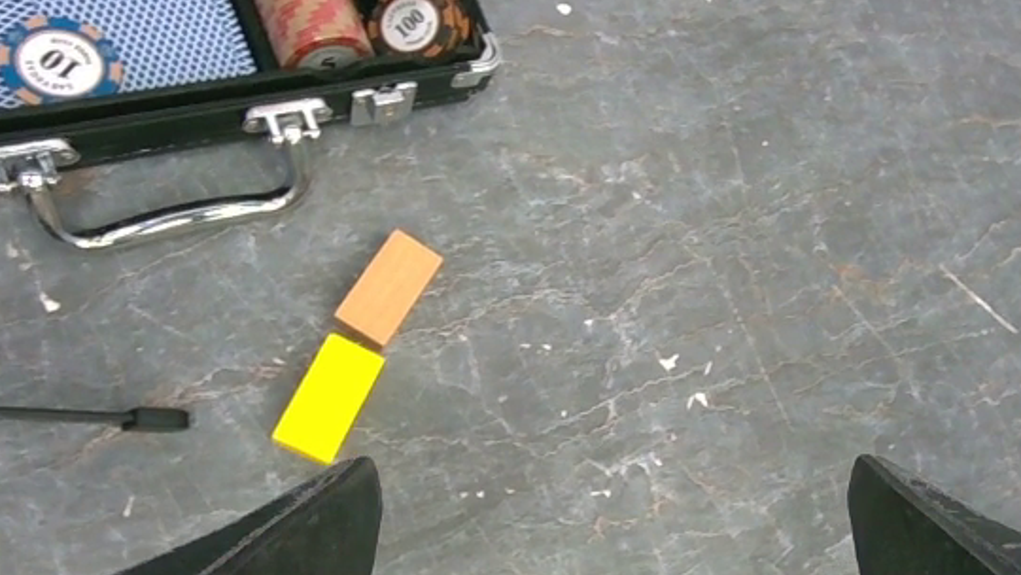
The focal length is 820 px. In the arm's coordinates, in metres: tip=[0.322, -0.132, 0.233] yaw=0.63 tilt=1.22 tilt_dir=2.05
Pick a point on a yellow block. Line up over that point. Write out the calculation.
Yellow block: pixel (335, 388)
Spot straight below the gripper: (414, 567)
Gap right in the picture ≈ -0.040 m
Gap up in the picture ≈ 0.070 m
Picture right, in the arm's axes = (cos(yaw), sin(yaw)) = (cos(0.63), sin(0.63)) = (0.808, 0.589)
Picture up, in the arm's axes = (-sin(yaw), cos(yaw)) = (-0.589, 0.808)
Move = gap right · picture right + gap up · picture up = -0.040 · (0.808, 0.589) + 0.070 · (-0.589, 0.808) = (-0.074, 0.033) m
New position = tip + move = (0.322, -0.132) + (-0.074, 0.033) = (0.248, -0.099) m
Length of the move = √((-0.074)² + 0.033²) = 0.081 m
Lined up to begin with (within 0.02 m)? 0.081 ≥ 0.02, so no
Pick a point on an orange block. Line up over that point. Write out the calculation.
Orange block: pixel (396, 278)
Spot straight below the gripper: (414, 567)
Gap right in the picture ≈ -0.019 m
Gap up in the picture ≈ 0.122 m
Picture right, in the arm's axes = (cos(yaw), sin(yaw)) = (cos(0.63), sin(0.63)) = (0.808, 0.589)
Picture up, in the arm's axes = (-sin(yaw), cos(yaw)) = (-0.589, 0.808)
Move = gap right · picture right + gap up · picture up = -0.019 · (0.808, 0.589) + 0.122 · (-0.589, 0.808) = (-0.087, 0.087) m
New position = tip + move = (0.322, -0.132) + (-0.087, 0.087) = (0.235, -0.045) m
Length of the move = √((-0.087)² + 0.087²) = 0.123 m
Lined up to begin with (within 0.02 m)? 0.123 ≥ 0.02, so no
